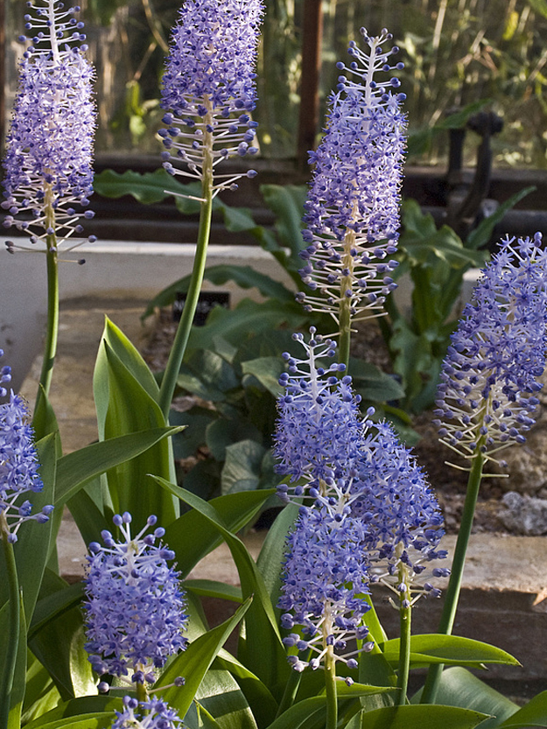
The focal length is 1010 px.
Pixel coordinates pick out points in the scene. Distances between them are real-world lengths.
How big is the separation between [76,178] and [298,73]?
2.26 meters

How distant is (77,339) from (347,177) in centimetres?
185

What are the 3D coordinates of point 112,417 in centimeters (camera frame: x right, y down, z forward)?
(-20, 7, 127)

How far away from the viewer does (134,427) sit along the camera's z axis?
1.25 m

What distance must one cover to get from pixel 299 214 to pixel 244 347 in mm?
546

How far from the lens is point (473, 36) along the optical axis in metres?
3.30

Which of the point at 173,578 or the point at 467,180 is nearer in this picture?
the point at 173,578

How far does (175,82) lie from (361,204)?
0.22 meters

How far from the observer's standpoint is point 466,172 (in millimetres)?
3167

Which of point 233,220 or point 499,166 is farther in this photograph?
point 499,166

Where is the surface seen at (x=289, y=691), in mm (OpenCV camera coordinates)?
(17, 343, 1054)

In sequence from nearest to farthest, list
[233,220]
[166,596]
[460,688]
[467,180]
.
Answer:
[166,596] < [460,688] < [233,220] < [467,180]

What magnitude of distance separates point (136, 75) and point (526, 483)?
1856 millimetres

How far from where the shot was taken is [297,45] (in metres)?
3.20

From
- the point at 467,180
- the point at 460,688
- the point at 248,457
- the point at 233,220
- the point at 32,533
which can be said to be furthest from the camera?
the point at 467,180

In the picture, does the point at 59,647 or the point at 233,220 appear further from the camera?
the point at 233,220

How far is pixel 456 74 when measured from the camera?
3.34 metres

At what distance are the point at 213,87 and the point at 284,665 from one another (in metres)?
0.65

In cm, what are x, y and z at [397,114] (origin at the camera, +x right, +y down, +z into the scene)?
(12, -24, 99)

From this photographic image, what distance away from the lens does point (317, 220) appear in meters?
1.01

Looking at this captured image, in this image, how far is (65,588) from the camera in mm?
1194

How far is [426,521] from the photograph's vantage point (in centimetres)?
80

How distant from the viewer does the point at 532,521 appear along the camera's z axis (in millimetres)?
2015
